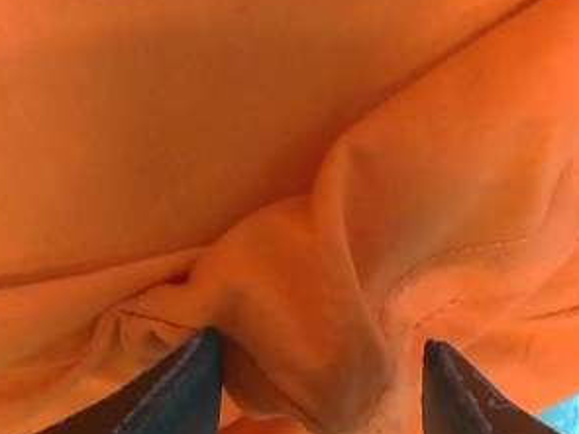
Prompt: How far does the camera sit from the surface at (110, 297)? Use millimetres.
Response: 159 mm

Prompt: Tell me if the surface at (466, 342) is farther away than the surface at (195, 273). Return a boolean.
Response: true

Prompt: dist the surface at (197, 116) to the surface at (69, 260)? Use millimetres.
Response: 37 mm

